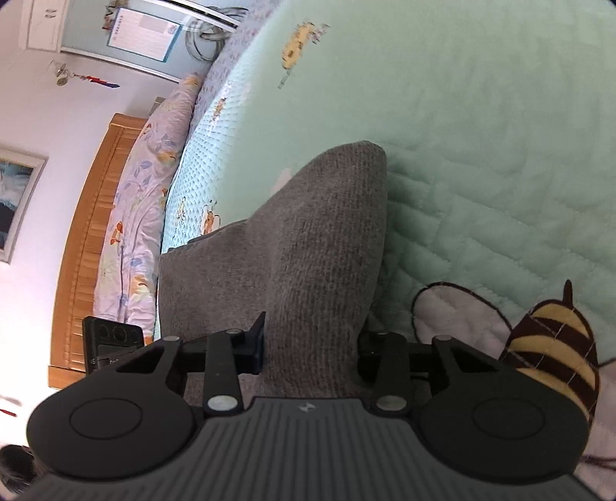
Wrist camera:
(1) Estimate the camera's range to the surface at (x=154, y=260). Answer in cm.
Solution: 92.8 cm.
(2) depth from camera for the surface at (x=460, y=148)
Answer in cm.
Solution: 13.1 cm.
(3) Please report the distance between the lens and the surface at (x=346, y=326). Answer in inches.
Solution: 3.9 in.
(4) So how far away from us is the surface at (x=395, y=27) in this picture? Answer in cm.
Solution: 18.6 cm.
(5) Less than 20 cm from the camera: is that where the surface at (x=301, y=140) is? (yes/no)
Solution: No.
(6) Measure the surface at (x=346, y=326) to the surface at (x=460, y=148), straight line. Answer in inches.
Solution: 4.3 in.
